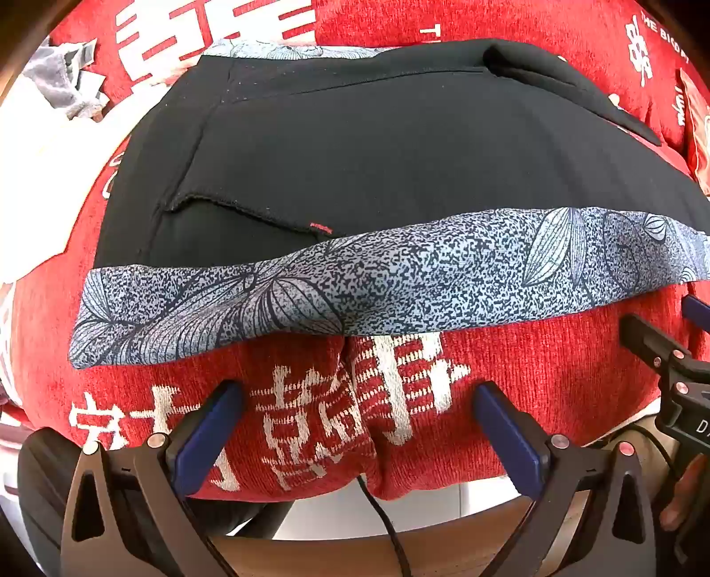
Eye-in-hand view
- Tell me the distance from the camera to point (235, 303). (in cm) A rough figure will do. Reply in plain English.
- Looking through the camera, point (235, 303) is about 8cm away.
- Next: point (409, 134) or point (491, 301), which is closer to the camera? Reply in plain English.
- Of point (409, 134) and point (491, 301), nearest the camera position is point (491, 301).
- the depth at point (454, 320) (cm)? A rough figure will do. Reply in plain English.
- The depth of point (454, 320) is 8cm.
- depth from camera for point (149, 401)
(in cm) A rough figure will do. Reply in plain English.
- The distance between the lens and point (149, 401) is 10cm.
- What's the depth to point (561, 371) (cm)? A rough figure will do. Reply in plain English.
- From the look of it, point (561, 371) is 9cm from the camera.
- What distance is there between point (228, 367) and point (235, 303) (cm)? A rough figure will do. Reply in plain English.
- Measured point to point, point (228, 367) and point (235, 303) are 3cm apart.
